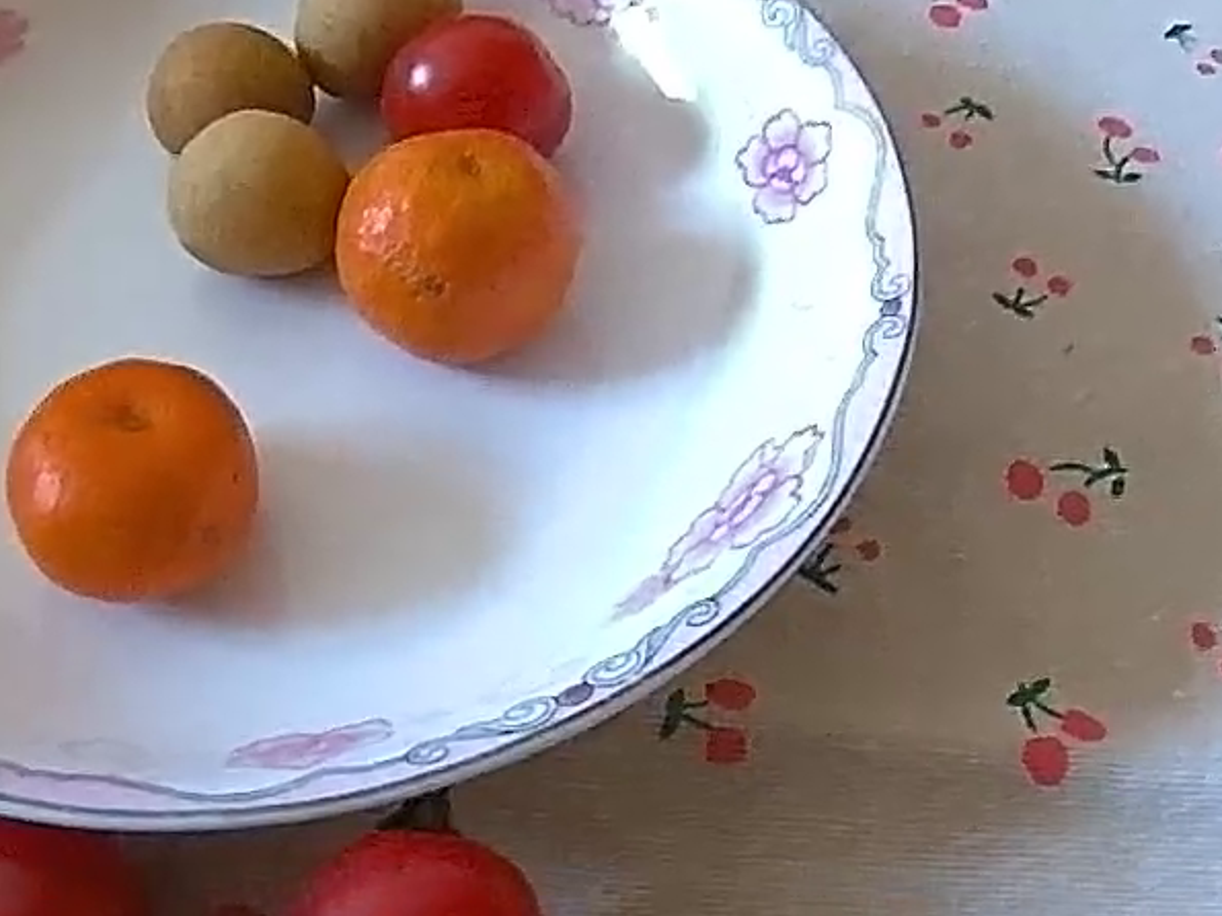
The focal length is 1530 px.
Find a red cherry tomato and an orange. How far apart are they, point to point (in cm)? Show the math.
Red cherry tomato: pixel (475, 68), depth ≈ 21.9 cm
Orange: pixel (134, 456), depth ≈ 19.0 cm
Gap across the image ≈ 7.7 cm
Depth gap = 21.9 - 19.0 = 2.9 cm
Total distance = √(gap across the image² + depth gap²) = √(7.7² + 2.9²) = 8.2 cm
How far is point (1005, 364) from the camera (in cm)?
22.1
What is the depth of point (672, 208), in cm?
22.6
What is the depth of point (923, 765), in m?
0.193
